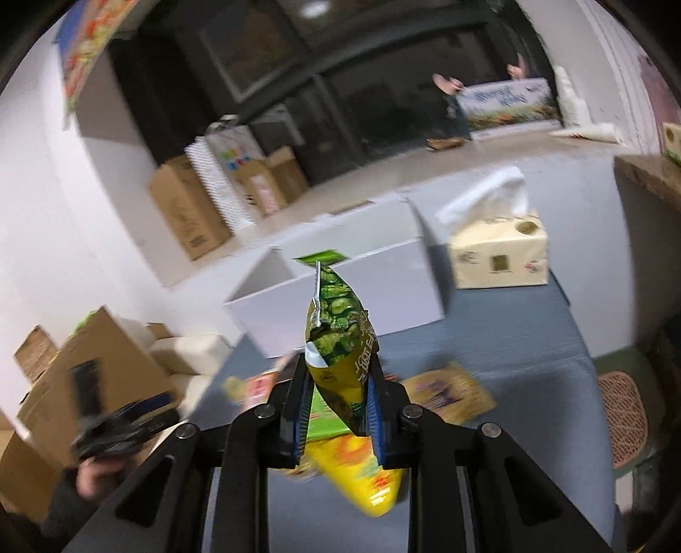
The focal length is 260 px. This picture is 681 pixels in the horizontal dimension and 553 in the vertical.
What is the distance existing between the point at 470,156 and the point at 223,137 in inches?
33.87

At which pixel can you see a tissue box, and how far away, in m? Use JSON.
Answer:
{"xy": [498, 251], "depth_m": 0.279}

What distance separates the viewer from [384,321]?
1.111 feet

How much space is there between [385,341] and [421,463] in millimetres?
291

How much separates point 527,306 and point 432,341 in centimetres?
13.3

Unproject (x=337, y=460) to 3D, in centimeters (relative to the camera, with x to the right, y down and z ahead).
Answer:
(0.2, 15.3, 20.8)

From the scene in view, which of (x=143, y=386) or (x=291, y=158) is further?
(x=291, y=158)

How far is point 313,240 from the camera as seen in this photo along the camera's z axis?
0.512 meters

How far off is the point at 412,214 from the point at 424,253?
20.1cm

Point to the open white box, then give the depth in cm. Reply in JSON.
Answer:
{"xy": [403, 289], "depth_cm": 30.6}

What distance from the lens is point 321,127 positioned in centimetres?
89.0

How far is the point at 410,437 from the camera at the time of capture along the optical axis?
0.068 metres

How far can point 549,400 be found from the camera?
0.166m

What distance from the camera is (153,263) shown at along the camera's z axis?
845mm

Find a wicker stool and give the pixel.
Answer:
(621, 417)

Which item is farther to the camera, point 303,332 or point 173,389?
point 173,389

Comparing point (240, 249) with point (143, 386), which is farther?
point (143, 386)

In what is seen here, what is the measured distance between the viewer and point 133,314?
1.173 m

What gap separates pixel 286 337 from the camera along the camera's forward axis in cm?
38.8

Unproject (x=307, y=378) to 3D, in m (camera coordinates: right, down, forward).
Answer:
(-0.011, 0.032, 0.097)

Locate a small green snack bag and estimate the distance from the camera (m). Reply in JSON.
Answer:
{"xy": [339, 340], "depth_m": 0.092}
